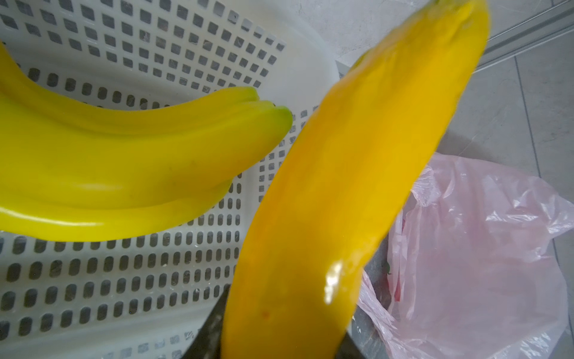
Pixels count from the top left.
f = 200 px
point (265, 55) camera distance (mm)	159
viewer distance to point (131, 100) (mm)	175
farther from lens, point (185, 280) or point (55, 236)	point (185, 280)
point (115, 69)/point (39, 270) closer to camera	point (39, 270)
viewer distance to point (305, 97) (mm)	185
